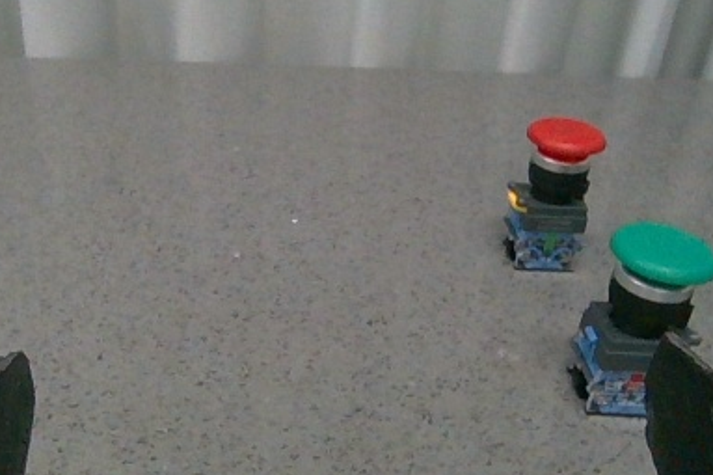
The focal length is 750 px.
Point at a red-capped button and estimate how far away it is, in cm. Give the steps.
Pixel: (563, 138)
Endpoints: (531, 140), (605, 140)
Apparent size = 605 - 531 = 74 px
True size ≈ 3.6 cm
Depth = focal length × true size / apparent size = 750 × 3.6 / 74 = 36.5 cm
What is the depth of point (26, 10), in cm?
67.2
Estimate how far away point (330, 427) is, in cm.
29.8
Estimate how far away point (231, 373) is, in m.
0.324
